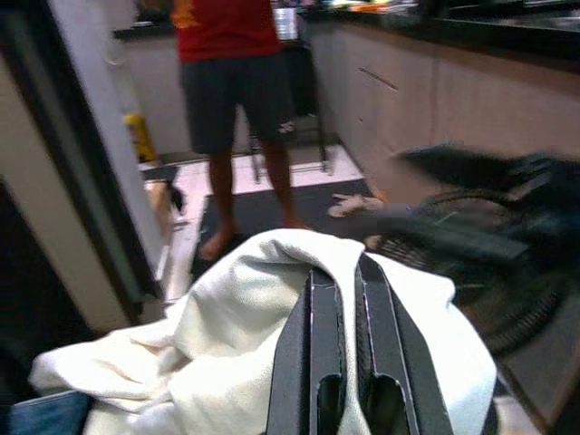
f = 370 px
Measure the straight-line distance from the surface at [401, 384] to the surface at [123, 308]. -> 1105 mm.
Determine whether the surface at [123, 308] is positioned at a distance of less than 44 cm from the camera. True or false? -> False.
